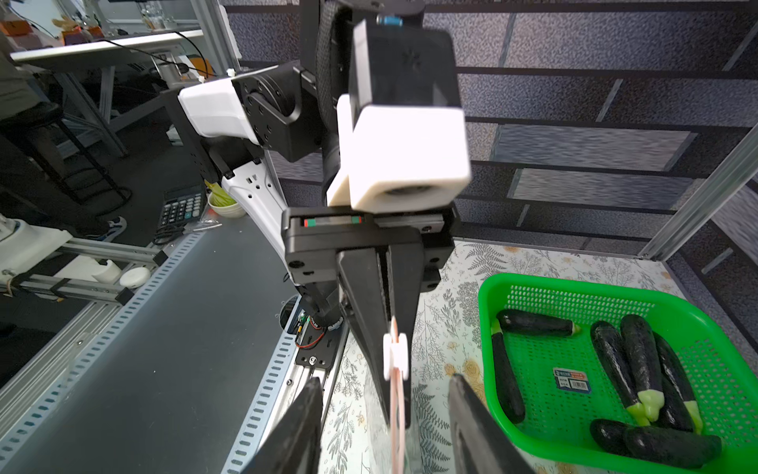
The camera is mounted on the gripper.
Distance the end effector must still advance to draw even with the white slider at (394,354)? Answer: Still 2.6 cm.
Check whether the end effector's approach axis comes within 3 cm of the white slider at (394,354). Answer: yes
